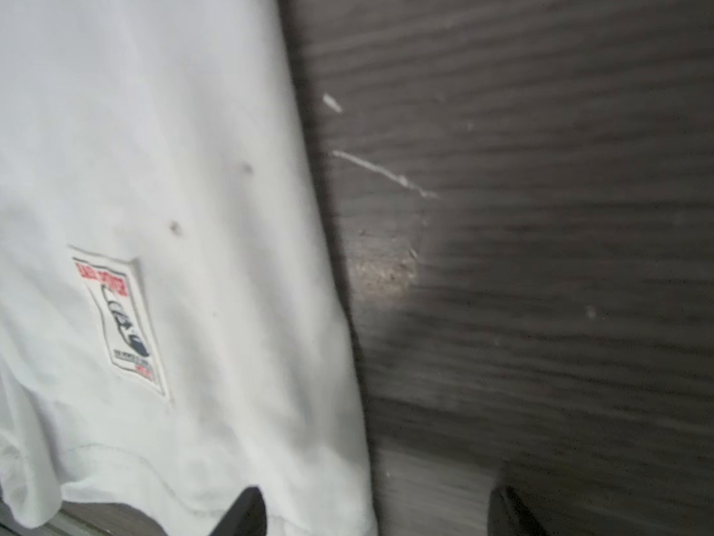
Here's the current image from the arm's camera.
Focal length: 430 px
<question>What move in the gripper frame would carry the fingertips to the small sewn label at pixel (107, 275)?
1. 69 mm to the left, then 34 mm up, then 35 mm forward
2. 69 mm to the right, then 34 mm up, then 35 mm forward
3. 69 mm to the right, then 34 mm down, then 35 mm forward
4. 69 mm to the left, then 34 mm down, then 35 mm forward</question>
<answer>1</answer>
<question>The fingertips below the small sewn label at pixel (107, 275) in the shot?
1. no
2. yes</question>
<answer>2</answer>
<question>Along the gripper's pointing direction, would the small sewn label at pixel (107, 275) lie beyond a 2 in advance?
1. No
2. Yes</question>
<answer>1</answer>
